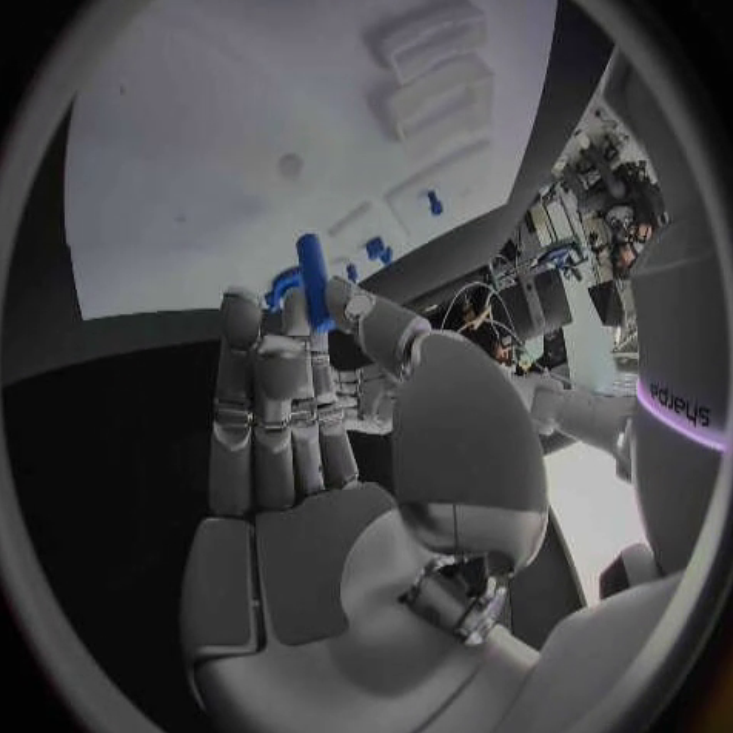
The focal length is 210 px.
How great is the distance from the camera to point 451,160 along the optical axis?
0.14 meters

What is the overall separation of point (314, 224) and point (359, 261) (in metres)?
0.12

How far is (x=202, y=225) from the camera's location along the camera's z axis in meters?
0.11

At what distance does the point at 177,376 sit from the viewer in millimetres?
249

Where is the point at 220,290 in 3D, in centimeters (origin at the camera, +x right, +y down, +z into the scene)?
(-17.0, -7.2, 20.0)

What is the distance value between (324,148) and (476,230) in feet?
1.09

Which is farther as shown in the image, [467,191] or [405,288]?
[405,288]

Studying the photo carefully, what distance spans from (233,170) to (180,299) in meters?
0.15

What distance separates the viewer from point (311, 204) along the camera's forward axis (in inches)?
6.00

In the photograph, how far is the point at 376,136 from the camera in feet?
0.36

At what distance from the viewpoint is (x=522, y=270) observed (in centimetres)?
103.4

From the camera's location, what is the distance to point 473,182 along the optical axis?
182mm

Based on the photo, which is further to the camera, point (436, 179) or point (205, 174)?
point (436, 179)

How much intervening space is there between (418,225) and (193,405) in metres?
0.41

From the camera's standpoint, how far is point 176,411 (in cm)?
23.9

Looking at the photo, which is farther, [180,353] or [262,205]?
[180,353]

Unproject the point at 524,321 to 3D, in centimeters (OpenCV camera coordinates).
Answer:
(100.2, -22.9, 108.4)

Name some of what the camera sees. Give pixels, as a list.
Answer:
- small blue cylindrical peg (313,277)
